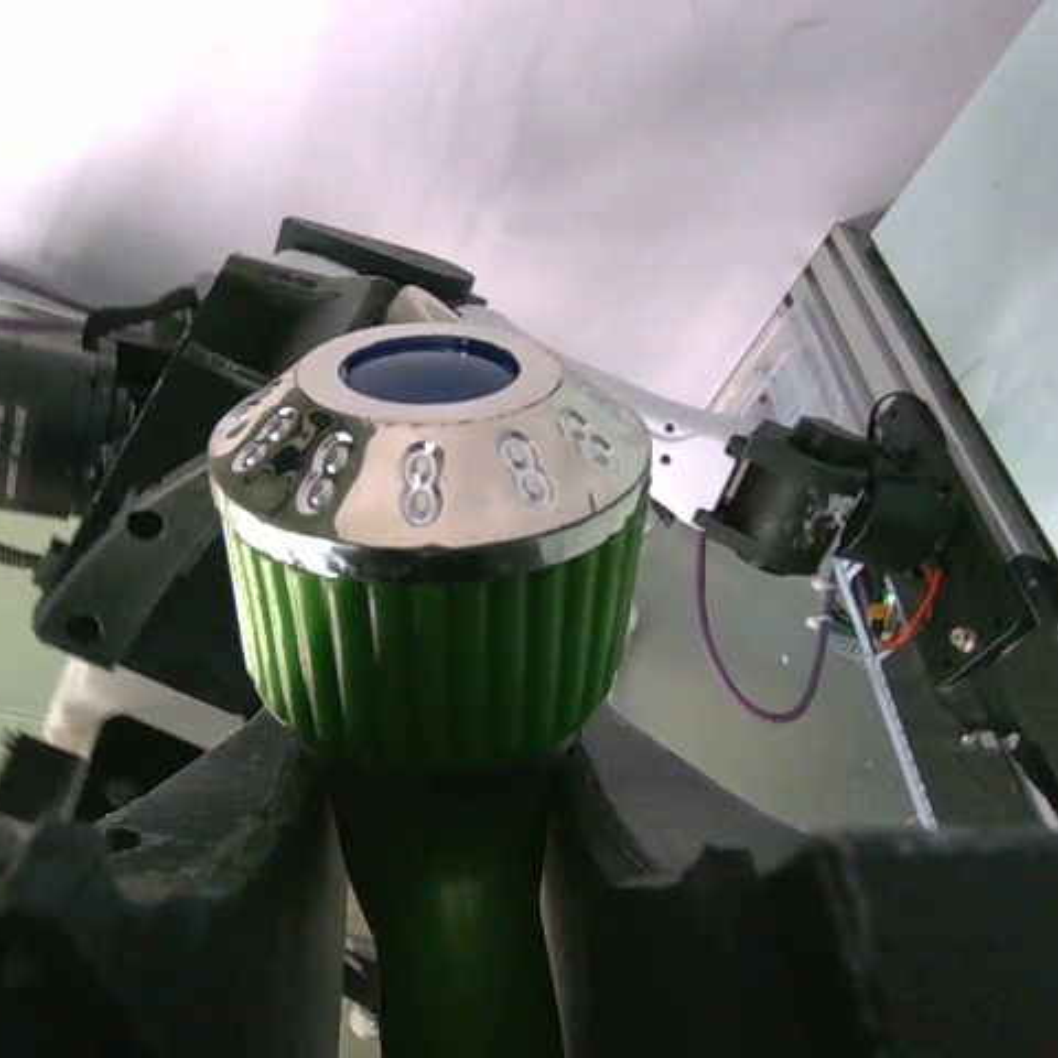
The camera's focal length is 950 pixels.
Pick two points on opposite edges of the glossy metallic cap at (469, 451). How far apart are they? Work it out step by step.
True size ≈ 3.7 cm
Edge pixels: (210, 451), (649, 451)
Size in the image = 649 − 210 = 439 px
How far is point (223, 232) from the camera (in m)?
0.795
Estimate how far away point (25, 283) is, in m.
0.827
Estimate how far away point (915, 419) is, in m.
0.615
